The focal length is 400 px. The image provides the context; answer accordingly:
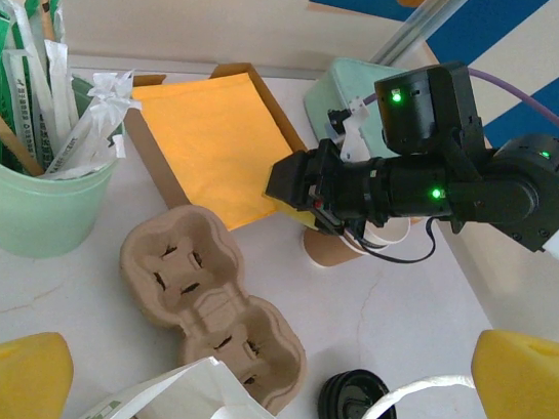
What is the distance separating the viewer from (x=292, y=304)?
1.701 feet

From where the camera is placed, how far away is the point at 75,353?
0.369m

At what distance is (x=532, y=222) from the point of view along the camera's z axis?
29.2 cm

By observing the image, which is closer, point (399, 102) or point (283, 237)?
point (399, 102)

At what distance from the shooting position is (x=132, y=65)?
575 mm

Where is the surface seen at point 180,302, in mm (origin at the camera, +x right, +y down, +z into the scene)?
(-98, 92, 395)

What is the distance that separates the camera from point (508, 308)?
0.749 metres

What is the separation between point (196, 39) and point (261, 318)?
43.8 centimetres

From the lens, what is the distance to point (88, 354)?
0.374 meters

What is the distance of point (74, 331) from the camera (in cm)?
37.7

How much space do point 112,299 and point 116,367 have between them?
2.61 inches

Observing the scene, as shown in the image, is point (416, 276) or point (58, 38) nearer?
point (58, 38)

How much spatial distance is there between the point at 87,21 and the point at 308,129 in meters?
0.368

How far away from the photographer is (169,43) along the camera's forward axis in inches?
23.33

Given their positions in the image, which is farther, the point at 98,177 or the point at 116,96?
the point at 98,177

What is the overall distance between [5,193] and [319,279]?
1.276 ft

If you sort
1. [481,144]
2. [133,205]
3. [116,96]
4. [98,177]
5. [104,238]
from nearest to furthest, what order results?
[116,96]
[98,177]
[481,144]
[104,238]
[133,205]

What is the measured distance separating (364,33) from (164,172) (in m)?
0.516

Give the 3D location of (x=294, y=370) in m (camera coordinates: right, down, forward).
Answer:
(0.014, 0.153, 0.385)

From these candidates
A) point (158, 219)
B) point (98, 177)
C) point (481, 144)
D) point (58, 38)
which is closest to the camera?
point (58, 38)

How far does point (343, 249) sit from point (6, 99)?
14.60 inches

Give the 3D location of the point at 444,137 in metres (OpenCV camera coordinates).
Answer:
(0.129, -0.056, 0.318)

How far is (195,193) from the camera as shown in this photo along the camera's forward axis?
468 millimetres
